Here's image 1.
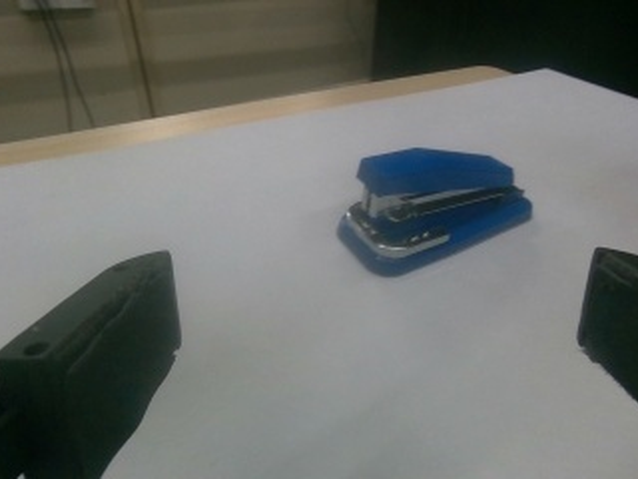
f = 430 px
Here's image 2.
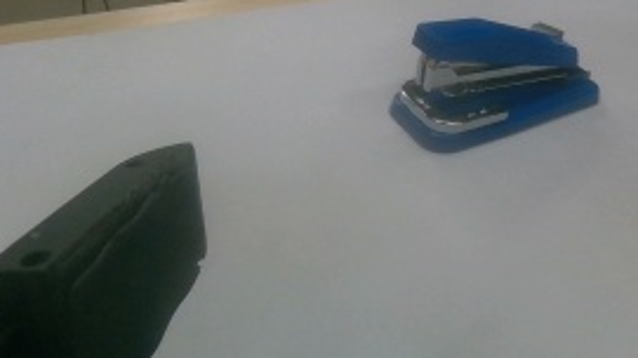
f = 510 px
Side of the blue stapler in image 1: right.
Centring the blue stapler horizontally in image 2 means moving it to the left.
